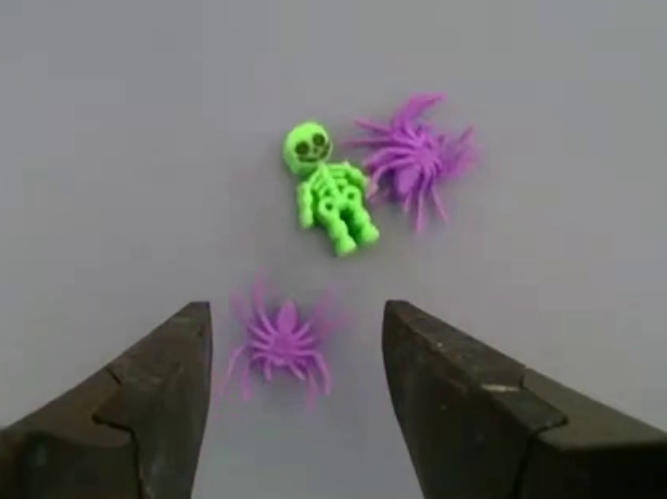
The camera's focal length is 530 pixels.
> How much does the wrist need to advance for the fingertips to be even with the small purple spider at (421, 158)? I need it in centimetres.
3.8 centimetres
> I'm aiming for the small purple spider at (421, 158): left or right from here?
Right
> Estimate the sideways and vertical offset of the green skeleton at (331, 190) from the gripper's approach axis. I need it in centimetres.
Right by 0.8 centimetres / up by 2.1 centimetres
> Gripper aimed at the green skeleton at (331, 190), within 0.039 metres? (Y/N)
Y
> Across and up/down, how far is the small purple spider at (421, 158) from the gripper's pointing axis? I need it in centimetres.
Right by 3.2 centimetres / up by 2.8 centimetres
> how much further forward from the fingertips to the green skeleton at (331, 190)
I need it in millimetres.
32 millimetres
